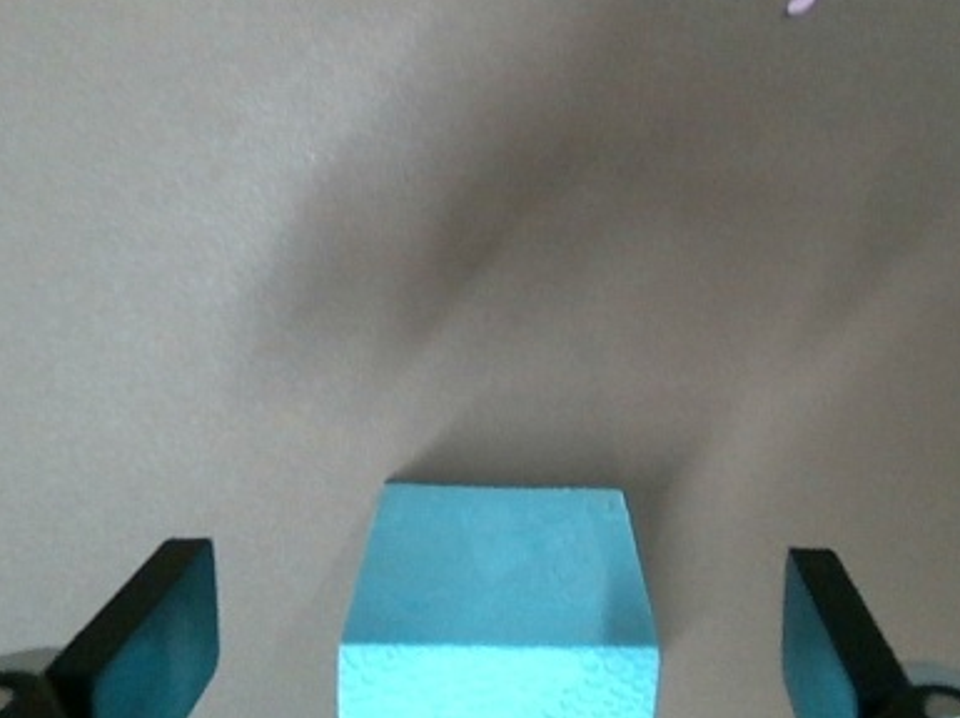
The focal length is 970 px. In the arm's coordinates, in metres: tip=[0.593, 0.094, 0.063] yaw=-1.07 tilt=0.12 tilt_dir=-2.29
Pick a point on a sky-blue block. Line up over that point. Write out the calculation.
Sky-blue block: at (499, 639)
Going straight down, the gripper lands at: (505, 429)
Offset right in the image ≈ -0.001 m
Offset up in the image ≈ -0.014 m
Image right, in the arm's axes = (cos(yaw), sin(yaw)) = (cos(-1.07), sin(-1.07)) = (0.480, -0.877)
Image up, in the arm's axes = (-sin(yaw), cos(yaw)) = (0.877, 0.480)
Move = offset right × image right + offset up × image up = -0.001 × (0.480, -0.877) + (-0.014) × (0.877, 0.480) = (-0.013, -0.006) m
Target = tip + move = (0.593, 0.094) + (-0.013, -0.006) = (0.580, 0.088) m
Distance to move = √((-0.013)² + (-0.006)²) = 0.014 m
Lined up already (within 0.02 m)? 0.014 < 0.02, so yes
